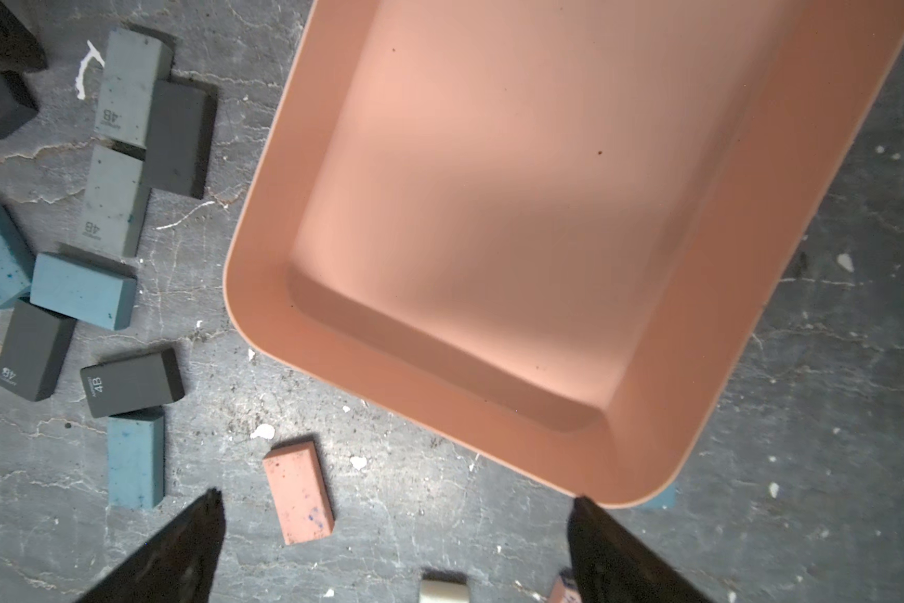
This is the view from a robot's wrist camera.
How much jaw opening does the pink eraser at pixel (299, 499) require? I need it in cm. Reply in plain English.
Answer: The span of the pink eraser at pixel (299, 499) from edge to edge is 2.7 centimetres.
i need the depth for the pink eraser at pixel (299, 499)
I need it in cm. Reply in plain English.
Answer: The estimated depth of the pink eraser at pixel (299, 499) from the camera is 17.5 centimetres.
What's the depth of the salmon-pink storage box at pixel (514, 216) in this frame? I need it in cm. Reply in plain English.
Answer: From the lens, the salmon-pink storage box at pixel (514, 216) is about 16.4 centimetres away.
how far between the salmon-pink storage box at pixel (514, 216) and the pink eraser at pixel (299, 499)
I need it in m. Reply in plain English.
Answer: The salmon-pink storage box at pixel (514, 216) and the pink eraser at pixel (299, 499) sit about 0.166 metres from each other.
